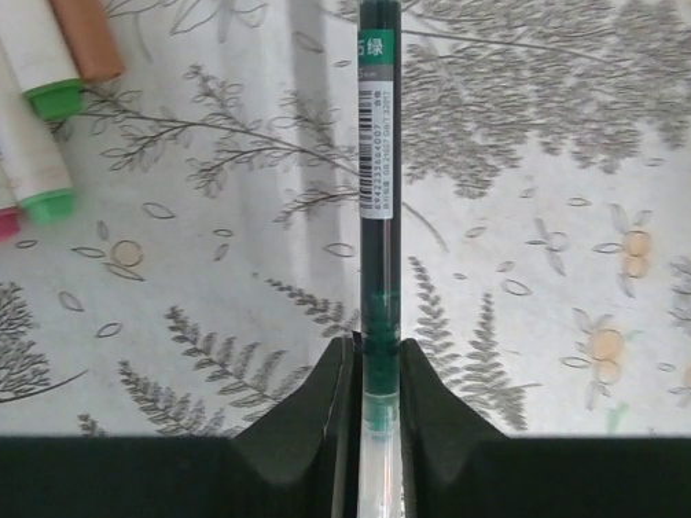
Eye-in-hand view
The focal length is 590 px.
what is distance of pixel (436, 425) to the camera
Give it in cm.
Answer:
Looks like 8.6 cm.
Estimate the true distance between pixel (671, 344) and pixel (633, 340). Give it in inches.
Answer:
Roughly 0.6 in in a straight line.
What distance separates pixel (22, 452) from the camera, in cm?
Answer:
Pixel (22, 452) sits about 3.5 cm away.
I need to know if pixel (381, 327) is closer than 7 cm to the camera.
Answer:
nope
